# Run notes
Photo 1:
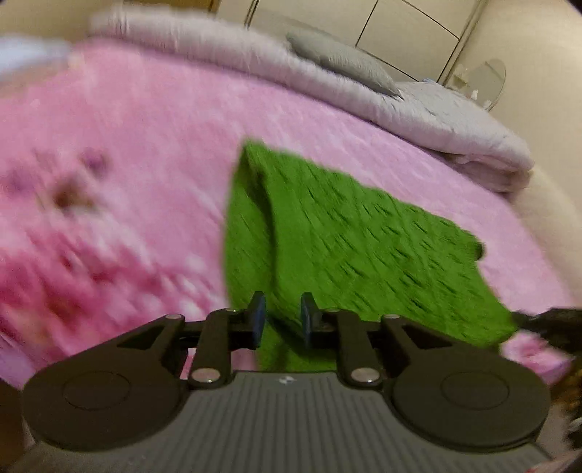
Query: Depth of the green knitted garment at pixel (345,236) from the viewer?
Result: ~28.5 cm
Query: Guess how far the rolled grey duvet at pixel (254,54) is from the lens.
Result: ~72.8 cm
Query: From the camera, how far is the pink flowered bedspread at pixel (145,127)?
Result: ~37.2 cm
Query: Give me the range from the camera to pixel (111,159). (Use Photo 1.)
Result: ~28.4 cm
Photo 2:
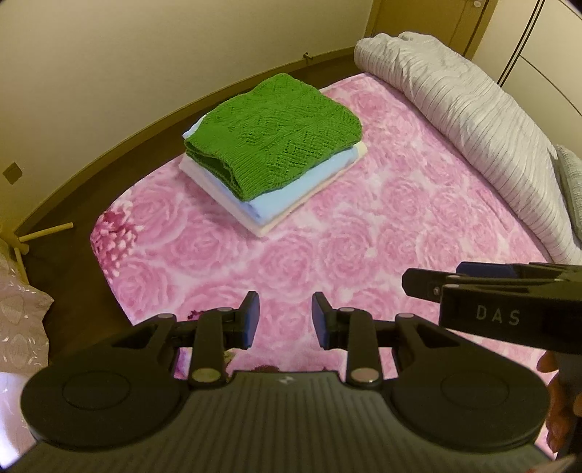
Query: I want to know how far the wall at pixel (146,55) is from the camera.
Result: ~92.9 cm
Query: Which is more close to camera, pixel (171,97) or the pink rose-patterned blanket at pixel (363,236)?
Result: The pink rose-patterned blanket at pixel (363,236)
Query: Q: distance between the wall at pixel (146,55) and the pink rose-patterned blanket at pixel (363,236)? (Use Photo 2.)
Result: ~122.5 cm
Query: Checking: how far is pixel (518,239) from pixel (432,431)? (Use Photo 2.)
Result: ~81.5 cm
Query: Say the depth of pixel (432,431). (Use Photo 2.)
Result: ~3.8 cm
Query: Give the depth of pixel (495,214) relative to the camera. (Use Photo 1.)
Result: ~79.2 cm
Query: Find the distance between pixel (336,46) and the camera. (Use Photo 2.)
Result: ~182.2 cm
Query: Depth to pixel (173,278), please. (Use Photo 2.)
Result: ~40.6 cm
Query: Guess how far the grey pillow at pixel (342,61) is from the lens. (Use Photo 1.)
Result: ~81.2 cm
